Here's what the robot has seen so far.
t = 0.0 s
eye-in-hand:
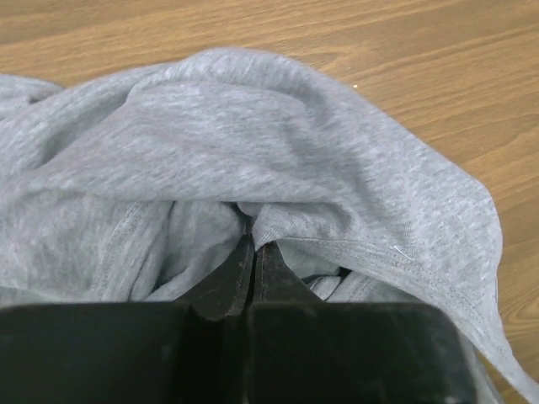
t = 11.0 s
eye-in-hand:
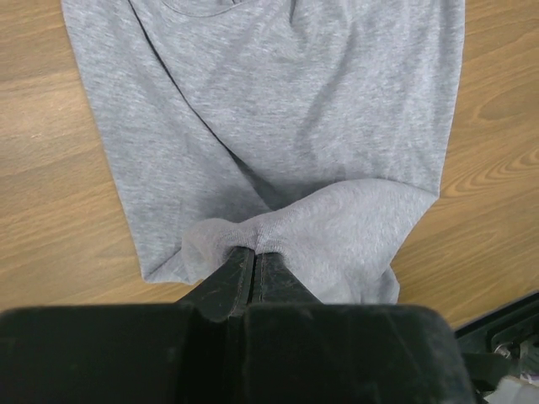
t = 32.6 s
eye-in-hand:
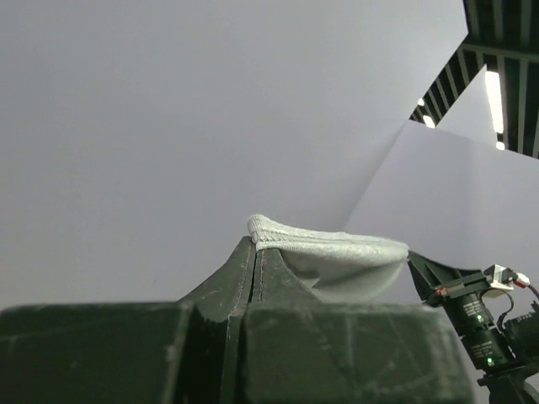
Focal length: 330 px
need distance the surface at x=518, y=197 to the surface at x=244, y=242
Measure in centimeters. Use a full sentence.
The direct distance between the surface at x=518, y=197 and the surface at x=244, y=242 works out to 85.7 centimetres.
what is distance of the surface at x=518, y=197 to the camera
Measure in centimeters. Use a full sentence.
The camera depth at the surface at x=518, y=197 is 75.9 centimetres.
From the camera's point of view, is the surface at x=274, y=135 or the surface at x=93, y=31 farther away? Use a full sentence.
Of the pair the surface at x=93, y=31 and the surface at x=274, y=135, the one farther out is the surface at x=274, y=135.
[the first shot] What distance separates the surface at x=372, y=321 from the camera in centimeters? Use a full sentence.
The distance from the camera to the surface at x=372, y=321 is 3.3 centimetres.
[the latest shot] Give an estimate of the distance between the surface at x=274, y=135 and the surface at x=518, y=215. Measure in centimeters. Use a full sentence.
The Euclidean distance from the surface at x=274, y=135 to the surface at x=518, y=215 measures 59.8 centimetres.
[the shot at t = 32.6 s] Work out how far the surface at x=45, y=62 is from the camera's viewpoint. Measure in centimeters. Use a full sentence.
Looking through the camera, the surface at x=45, y=62 is about 35.9 centimetres away.
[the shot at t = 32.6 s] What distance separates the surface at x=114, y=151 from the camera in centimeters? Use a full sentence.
The range from the camera to the surface at x=114, y=151 is 45.9 centimetres.
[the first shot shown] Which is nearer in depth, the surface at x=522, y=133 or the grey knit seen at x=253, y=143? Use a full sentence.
Looking at the surface at x=522, y=133 and the grey knit seen at x=253, y=143, what sits nearer the lens is the grey knit seen at x=253, y=143.
